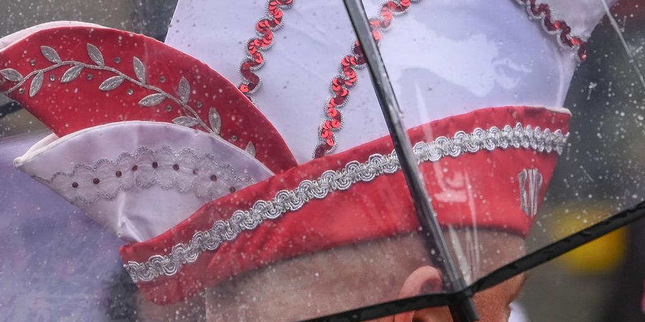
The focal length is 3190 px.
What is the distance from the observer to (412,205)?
2.59 meters

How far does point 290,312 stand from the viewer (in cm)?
265

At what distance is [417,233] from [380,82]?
126mm

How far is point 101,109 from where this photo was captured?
2826mm

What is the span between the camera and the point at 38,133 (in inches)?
117

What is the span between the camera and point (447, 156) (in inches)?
102

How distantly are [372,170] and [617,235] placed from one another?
32.5 ft

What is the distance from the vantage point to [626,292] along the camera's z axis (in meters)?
11.6

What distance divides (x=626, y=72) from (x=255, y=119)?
343 mm

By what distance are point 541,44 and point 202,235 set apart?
0.34 metres

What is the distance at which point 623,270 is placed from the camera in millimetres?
11741

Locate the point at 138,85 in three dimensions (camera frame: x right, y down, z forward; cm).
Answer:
(-16, -7, 282)

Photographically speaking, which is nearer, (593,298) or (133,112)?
(133,112)

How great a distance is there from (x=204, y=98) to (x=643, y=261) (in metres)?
8.35

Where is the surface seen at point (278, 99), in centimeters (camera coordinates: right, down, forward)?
(-4, -5, 282)

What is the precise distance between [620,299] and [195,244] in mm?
9094

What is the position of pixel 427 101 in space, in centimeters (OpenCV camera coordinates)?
(9, -5, 261)

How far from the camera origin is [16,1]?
115 inches

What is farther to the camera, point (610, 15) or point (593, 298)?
point (593, 298)

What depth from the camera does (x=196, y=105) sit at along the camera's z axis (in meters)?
2.82
